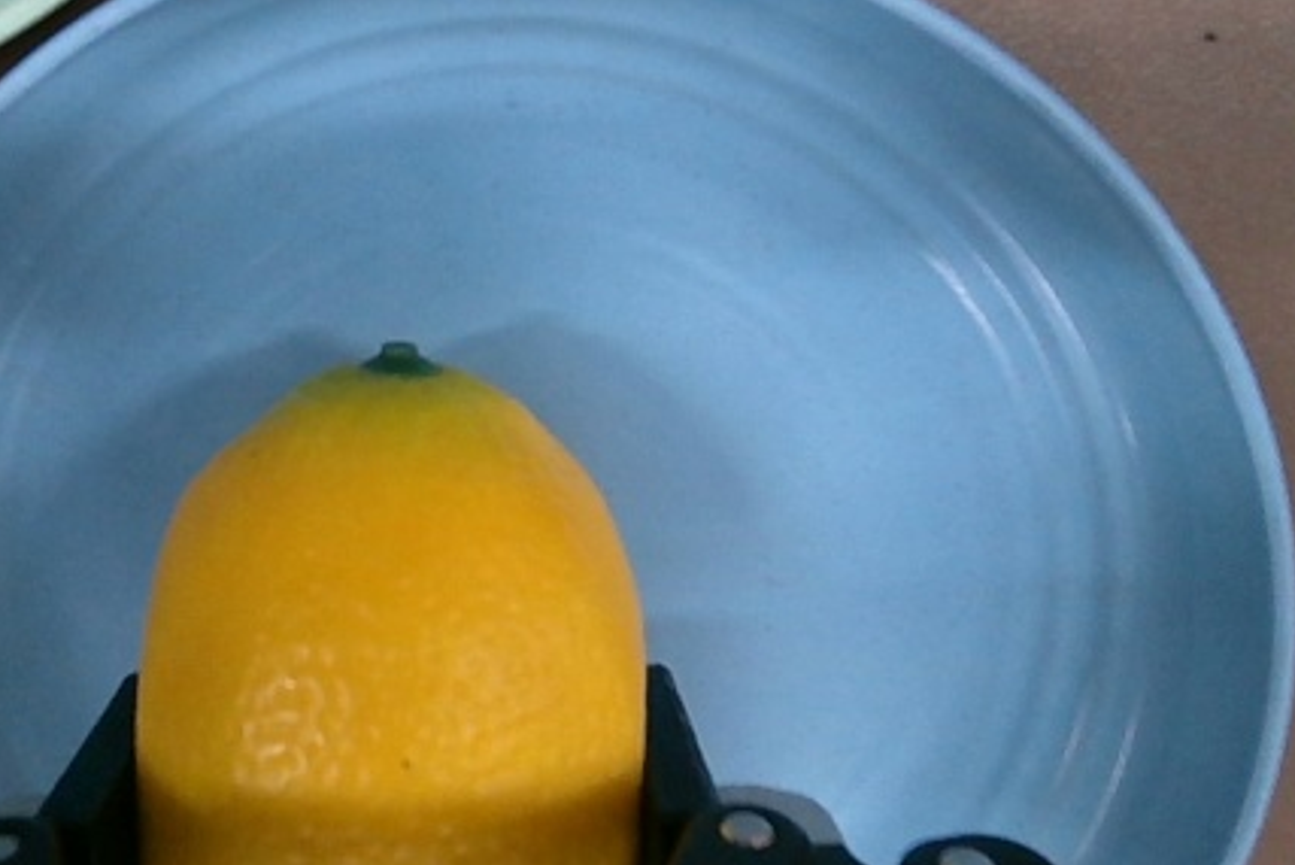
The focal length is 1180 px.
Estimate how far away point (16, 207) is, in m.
0.149
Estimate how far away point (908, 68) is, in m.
0.137
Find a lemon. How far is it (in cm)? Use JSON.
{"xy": [389, 684], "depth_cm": 11.0}
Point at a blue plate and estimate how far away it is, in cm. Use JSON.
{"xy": [896, 371], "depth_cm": 15.5}
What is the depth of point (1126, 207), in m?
0.136
